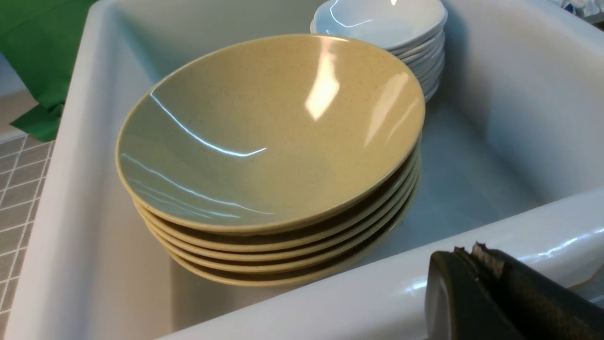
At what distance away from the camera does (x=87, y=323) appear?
0.803 feet

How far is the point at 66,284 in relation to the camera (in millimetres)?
248

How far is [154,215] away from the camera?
261 mm

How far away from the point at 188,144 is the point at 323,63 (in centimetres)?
13.4

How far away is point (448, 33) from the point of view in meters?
0.432

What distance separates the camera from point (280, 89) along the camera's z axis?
0.385 metres

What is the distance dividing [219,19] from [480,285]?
538mm

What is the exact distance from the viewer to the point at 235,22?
1.864 ft

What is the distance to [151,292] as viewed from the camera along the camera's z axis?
0.328 m

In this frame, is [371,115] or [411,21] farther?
[411,21]

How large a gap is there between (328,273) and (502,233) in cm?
10.5

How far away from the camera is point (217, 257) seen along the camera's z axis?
0.250 metres

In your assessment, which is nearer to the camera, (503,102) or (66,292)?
(66,292)

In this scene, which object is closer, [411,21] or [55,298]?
[55,298]

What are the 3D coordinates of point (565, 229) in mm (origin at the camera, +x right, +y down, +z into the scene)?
(114, 23, 186)

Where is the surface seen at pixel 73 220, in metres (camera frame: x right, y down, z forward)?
(-0.151, 0.030, 0.282)

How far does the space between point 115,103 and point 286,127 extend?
170mm
